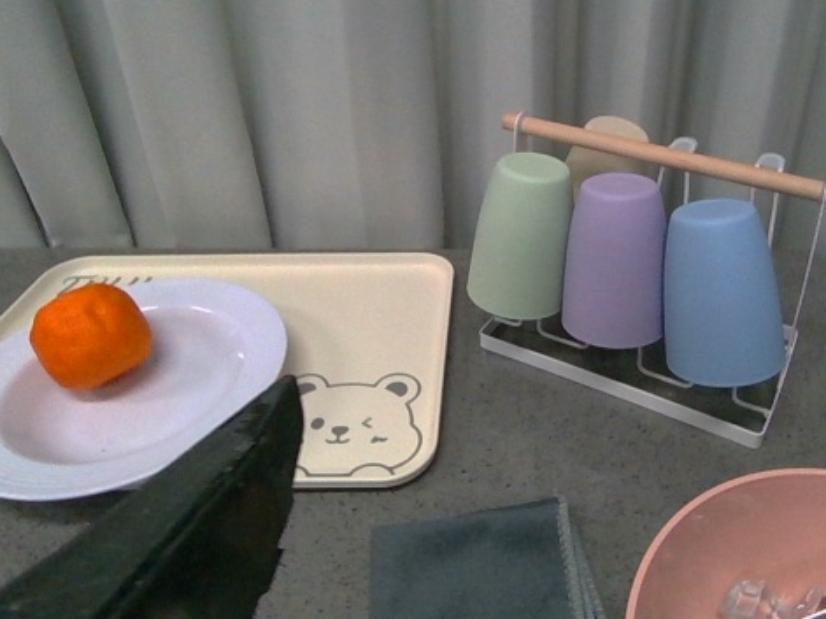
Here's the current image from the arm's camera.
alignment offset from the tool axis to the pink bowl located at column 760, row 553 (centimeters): right by 12; down by 24
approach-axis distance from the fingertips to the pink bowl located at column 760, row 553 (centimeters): 15
